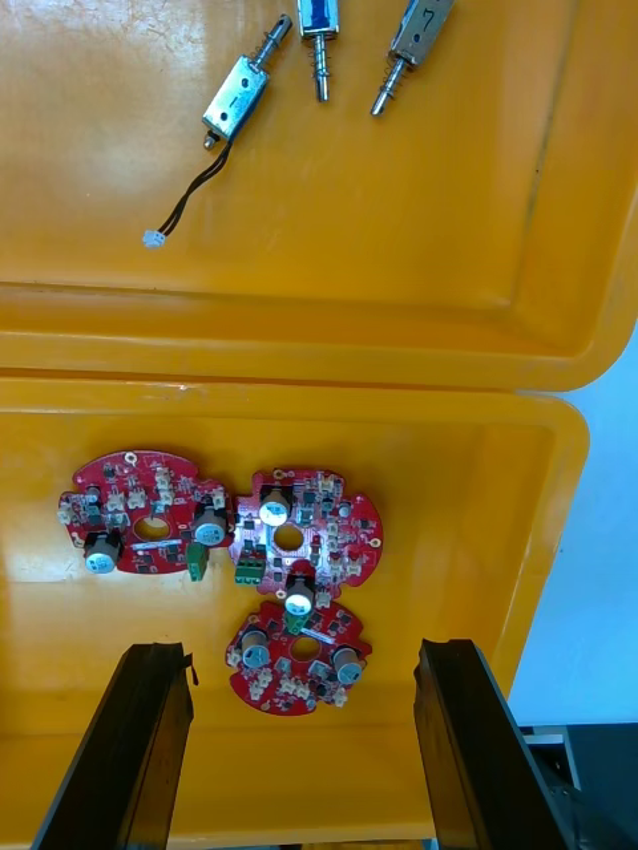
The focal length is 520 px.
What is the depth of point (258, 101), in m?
0.221
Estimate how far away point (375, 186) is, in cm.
23.9
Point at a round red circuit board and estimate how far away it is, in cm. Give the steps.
Location: (335, 538)
Edges: (236, 517), (380, 554)
Apparent size = √((380 - 236)² + (554 - 517)²) = 149 px
Real size ≈ 8.6 cm
Depth = focal length · real size / apparent size = 520 · 8.6 / 149 = 30.0 cm
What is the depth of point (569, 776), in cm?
67.2
